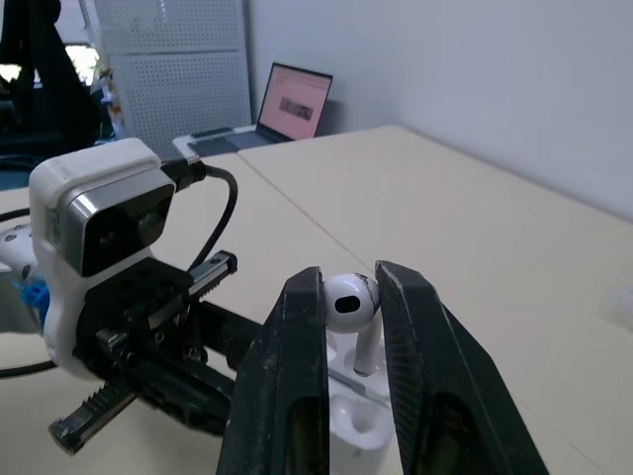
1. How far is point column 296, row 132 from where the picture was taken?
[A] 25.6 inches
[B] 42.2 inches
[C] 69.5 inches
[B]
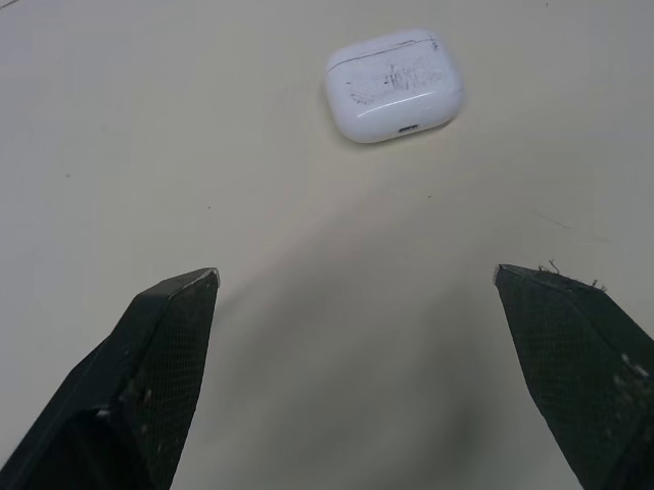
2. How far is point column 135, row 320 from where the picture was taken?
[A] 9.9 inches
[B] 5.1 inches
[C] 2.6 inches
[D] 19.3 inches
[C]
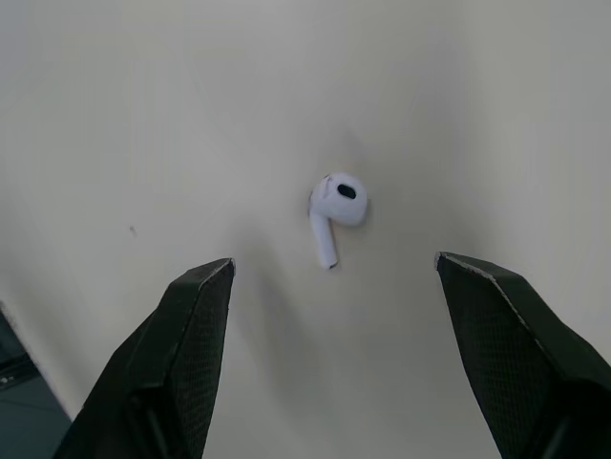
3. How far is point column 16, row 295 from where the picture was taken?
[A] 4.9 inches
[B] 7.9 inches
[A]
